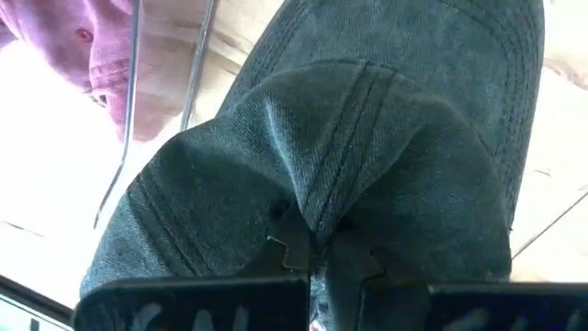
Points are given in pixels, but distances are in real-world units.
distance from point (57,243) to point (213,226) is roughly 35.6cm
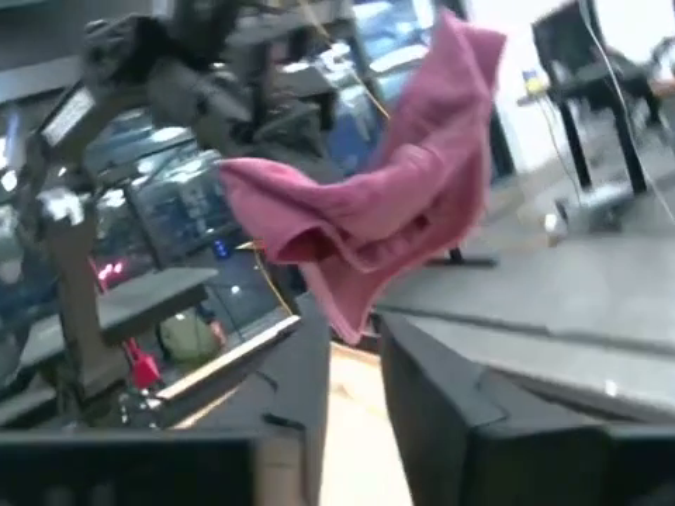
distance from point (135,404) to point (319,392) is roughly 78.1cm
